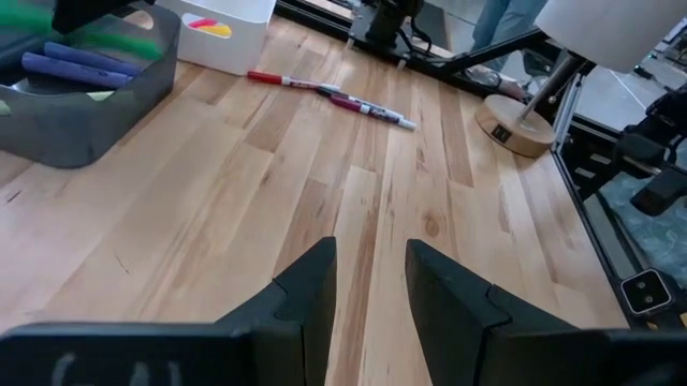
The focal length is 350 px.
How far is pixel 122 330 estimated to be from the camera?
0.034 metres

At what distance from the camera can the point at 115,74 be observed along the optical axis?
371 millimetres

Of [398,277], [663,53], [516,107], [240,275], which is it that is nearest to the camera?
[240,275]

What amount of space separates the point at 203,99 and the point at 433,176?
312mm

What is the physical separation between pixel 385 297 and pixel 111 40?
42.1 centimetres

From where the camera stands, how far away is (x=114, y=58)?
40.4 cm

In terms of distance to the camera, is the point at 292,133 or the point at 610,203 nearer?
the point at 292,133

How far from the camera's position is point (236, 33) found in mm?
443

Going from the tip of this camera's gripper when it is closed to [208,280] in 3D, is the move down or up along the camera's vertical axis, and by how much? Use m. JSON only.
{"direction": "down", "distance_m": 0.049}

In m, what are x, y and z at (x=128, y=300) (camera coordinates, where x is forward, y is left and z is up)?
(0.249, 0.157, -0.076)

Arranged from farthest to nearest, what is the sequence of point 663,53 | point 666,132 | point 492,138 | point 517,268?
point 663,53 → point 666,132 → point 492,138 → point 517,268

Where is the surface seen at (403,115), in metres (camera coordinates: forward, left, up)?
(0.557, -0.092, 0.129)

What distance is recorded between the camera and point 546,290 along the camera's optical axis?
39.6 cm

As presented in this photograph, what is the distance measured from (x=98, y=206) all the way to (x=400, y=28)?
599 mm

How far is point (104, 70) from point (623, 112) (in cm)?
414.1

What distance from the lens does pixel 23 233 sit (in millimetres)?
256

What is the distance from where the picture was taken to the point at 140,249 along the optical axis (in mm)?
277

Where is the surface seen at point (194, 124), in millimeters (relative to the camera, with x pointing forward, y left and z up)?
(391, 170, 80)

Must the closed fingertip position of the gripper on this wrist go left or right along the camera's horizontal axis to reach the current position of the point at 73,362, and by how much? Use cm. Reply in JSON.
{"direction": "left", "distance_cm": 3.8}

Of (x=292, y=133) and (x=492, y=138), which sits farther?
(x=492, y=138)

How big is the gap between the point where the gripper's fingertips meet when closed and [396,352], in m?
0.214

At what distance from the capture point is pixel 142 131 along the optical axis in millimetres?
360

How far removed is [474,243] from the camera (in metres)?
0.409

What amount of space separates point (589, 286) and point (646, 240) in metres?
2.332

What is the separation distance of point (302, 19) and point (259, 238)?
20.23 inches

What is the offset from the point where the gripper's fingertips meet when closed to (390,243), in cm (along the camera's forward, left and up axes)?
(25.8, -3.7, -3.2)

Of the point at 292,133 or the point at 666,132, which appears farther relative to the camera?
the point at 666,132
